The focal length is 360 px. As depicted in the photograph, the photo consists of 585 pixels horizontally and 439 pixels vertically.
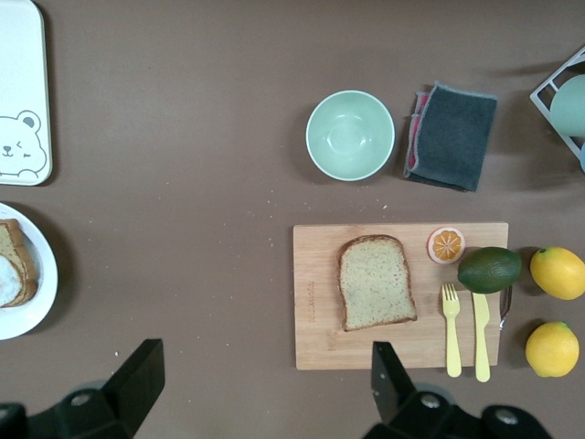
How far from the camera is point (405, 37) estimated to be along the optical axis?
50.9cm

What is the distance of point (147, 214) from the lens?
0.552 m

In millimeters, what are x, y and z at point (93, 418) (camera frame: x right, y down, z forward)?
(-56, 55, 97)

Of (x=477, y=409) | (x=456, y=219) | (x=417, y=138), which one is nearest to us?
(x=417, y=138)

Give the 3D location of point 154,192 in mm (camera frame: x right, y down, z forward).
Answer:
(-217, -44, 547)

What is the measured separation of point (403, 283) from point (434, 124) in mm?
236

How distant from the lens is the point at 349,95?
477 mm

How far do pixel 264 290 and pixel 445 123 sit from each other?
0.373 metres

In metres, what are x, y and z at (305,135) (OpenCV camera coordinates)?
(0.016, -0.128, 0.531)

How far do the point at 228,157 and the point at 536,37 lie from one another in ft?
1.580

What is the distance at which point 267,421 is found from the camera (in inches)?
23.92

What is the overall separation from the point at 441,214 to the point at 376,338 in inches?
8.78

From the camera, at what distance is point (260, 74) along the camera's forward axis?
0.519 m

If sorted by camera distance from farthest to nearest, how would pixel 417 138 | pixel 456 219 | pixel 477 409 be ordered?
pixel 477 409, pixel 456 219, pixel 417 138

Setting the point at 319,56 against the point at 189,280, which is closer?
the point at 319,56

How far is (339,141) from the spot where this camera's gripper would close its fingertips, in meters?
0.404

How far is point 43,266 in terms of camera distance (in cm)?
54.8

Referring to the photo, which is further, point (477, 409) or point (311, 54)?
point (477, 409)

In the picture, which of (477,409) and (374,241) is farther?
(477,409)

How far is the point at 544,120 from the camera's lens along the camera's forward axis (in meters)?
0.525

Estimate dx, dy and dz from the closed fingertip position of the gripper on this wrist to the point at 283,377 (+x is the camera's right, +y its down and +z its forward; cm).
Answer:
(-0.8, 20.4, 43.0)

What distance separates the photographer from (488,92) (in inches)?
20.45

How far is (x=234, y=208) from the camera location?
550 mm

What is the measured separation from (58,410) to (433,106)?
1.738 feet

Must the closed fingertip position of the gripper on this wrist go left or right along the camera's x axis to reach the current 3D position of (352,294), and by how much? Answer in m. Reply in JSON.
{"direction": "right", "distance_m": 0.098}

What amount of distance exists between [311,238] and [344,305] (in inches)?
4.64

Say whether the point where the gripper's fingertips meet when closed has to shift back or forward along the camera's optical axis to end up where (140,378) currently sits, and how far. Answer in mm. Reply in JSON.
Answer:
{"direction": "back", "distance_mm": 37}
